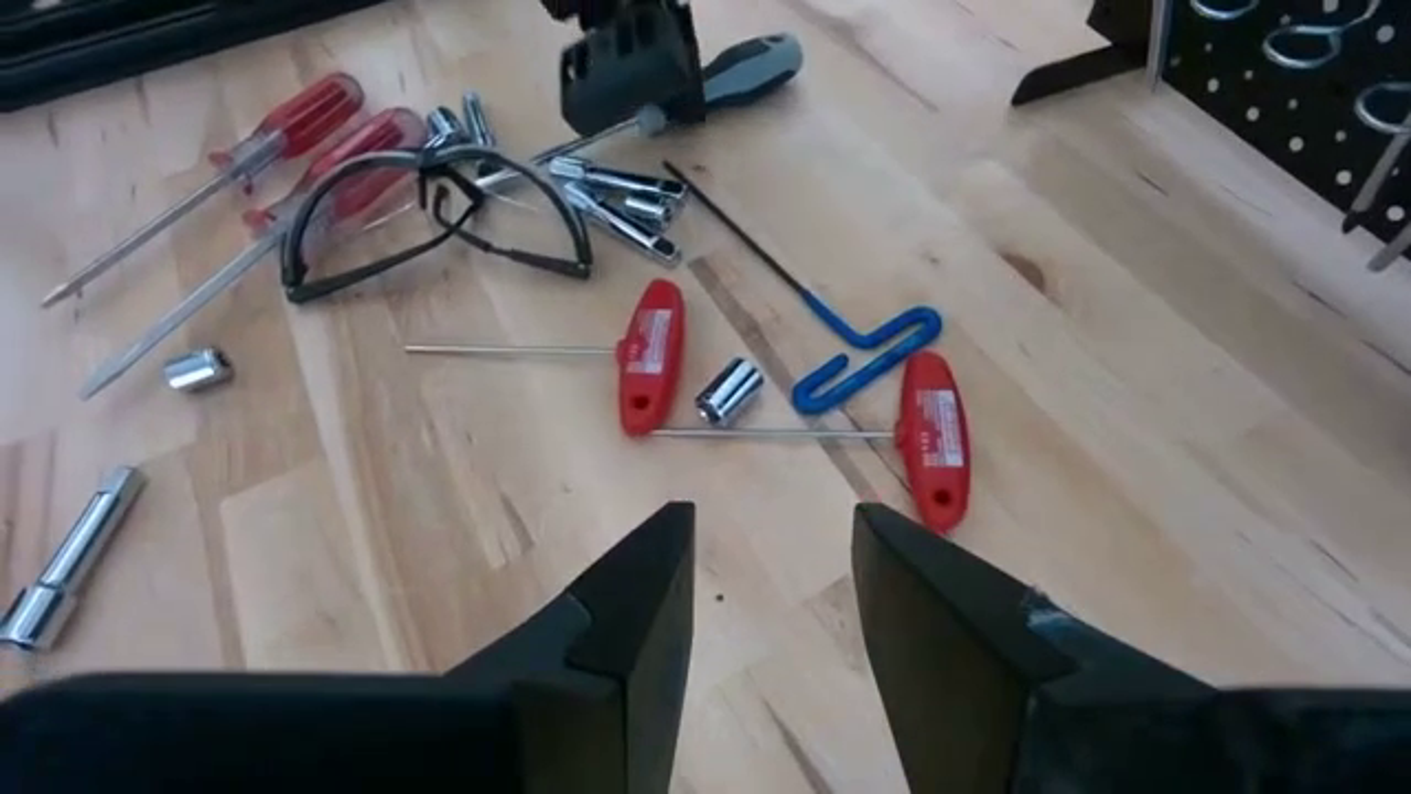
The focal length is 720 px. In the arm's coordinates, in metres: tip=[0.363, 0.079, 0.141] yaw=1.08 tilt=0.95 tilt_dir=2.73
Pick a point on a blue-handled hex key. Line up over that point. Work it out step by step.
Blue-handled hex key: at (891, 351)
Going straight down, the gripper lands at: (793, 710)
Offset right in the image ≈ 0.051 m
Offset up in the image ≈ 0.142 m
Image right, in the arm's axes = (cos(yaw), sin(yaw)) = (cos(1.08), sin(1.08)) = (0.471, 0.882)
Image up, in the arm's axes = (-sin(yaw), cos(yaw)) = (-0.882, 0.471)
Move = offset right · image right + offset up · image up = 0.051 · (0.471, 0.882) + 0.142 · (-0.882, 0.471) = (-0.101, 0.112) m
Target = tip + move = (0.363, 0.079) + (-0.101, 0.112) = (0.262, 0.191) m
Length of the move = √((-0.101)² + 0.112²) = 0.151 m
Lined up to begin with (within 0.02 m)? 0.151 ≥ 0.02, so no
